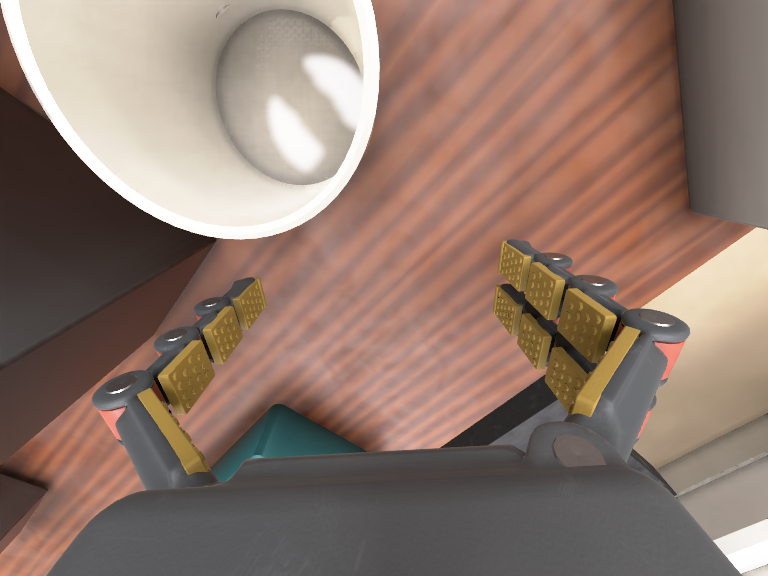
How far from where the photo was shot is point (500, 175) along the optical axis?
0.177m

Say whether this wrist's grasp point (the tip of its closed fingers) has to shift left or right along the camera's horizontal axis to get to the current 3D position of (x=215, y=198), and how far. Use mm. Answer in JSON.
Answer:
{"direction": "left", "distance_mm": 62}

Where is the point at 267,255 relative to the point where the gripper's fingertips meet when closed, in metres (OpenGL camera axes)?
(-0.075, 0.019, -0.028)

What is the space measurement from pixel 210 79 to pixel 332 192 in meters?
0.117

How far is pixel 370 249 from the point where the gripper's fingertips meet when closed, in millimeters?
36

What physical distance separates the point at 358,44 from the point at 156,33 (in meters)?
0.074

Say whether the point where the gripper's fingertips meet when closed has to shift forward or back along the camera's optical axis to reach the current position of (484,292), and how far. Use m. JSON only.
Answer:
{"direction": "forward", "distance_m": 0.043}

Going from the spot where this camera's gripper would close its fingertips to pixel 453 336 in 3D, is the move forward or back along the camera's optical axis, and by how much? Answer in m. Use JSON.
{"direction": "forward", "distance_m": 0.059}

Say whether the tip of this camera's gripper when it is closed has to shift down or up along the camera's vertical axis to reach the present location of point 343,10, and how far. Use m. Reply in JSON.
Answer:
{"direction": "up", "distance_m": 0.090}

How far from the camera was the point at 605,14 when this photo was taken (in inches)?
5.72

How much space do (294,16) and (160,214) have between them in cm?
11.9

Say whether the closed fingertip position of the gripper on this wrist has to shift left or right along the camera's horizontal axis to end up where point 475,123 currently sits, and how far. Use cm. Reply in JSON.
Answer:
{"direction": "right", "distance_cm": 5.3}

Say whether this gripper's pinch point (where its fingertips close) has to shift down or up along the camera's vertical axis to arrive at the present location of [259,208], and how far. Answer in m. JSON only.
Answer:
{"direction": "up", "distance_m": 0.029}

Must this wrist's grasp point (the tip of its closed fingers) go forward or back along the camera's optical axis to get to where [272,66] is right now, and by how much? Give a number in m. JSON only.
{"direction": "back", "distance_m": 0.022}

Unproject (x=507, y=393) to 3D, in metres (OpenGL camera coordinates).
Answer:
(0.107, -0.091, -0.255)

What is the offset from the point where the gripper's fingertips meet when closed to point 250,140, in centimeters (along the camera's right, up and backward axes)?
(-7.1, 7.8, 0.8)

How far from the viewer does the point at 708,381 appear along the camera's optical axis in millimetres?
1279

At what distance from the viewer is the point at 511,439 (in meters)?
0.671

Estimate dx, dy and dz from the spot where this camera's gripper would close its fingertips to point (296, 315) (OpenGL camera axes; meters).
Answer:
(-0.062, -0.022, -0.048)

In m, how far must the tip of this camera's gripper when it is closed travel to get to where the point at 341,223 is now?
0.050
